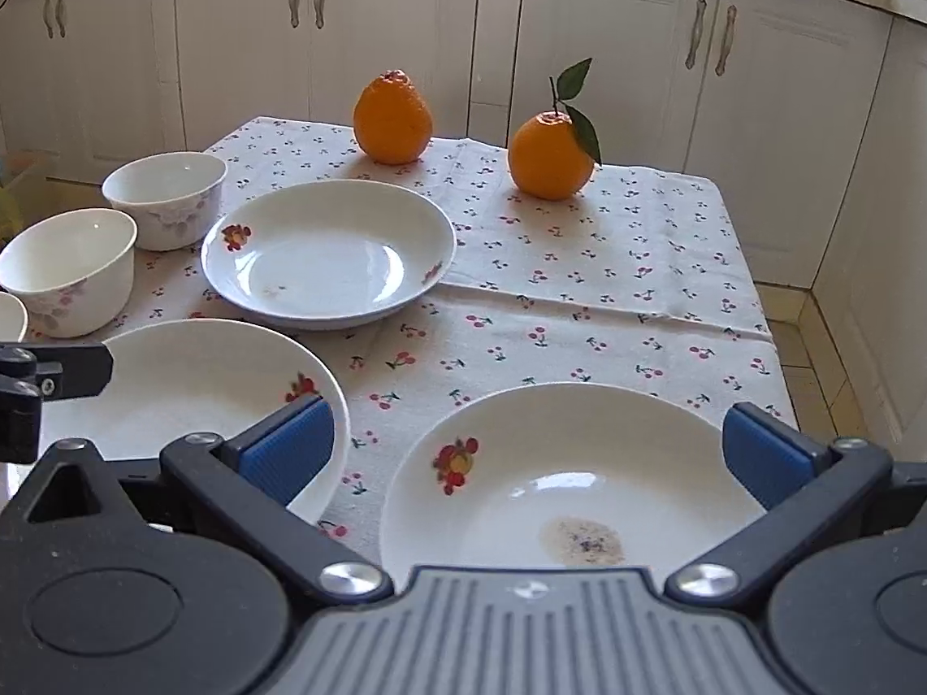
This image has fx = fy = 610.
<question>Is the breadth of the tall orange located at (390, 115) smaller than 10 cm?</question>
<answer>yes</answer>
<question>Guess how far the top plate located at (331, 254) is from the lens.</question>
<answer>45.1 cm</answer>
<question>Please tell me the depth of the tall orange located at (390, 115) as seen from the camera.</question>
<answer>57.8 cm</answer>
